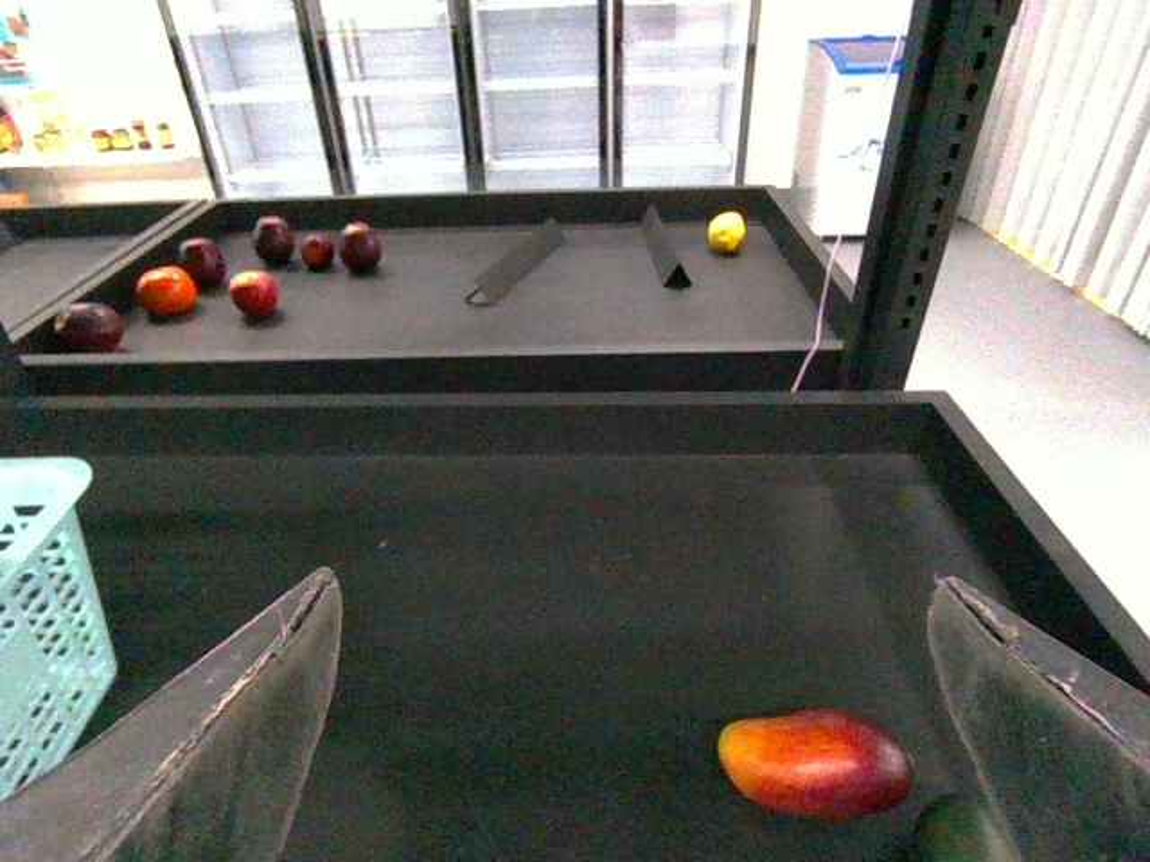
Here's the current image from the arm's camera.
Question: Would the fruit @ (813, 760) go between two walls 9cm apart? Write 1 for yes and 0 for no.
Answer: 1

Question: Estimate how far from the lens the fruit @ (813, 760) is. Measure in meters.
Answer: 0.462m.

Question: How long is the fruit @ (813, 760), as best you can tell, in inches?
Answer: 4.8in.

